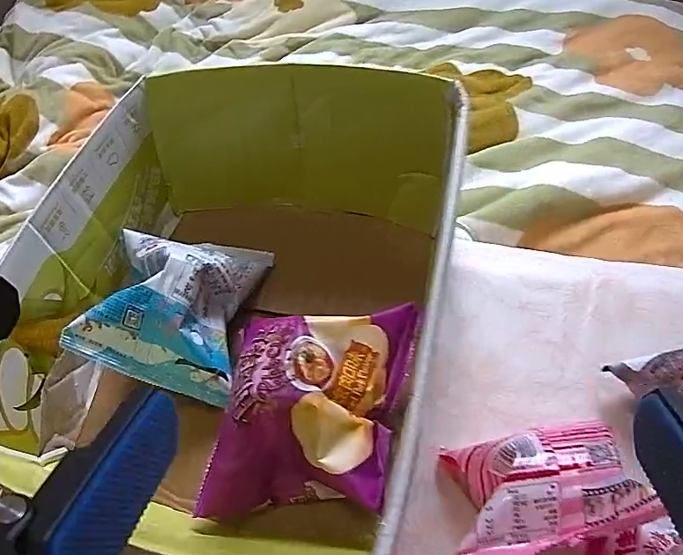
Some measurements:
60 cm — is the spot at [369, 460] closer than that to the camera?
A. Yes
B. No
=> A
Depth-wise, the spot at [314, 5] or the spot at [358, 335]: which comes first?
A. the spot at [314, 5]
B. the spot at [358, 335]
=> B
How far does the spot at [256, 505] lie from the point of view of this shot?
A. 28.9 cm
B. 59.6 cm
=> A
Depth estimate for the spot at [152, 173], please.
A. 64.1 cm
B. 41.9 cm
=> B
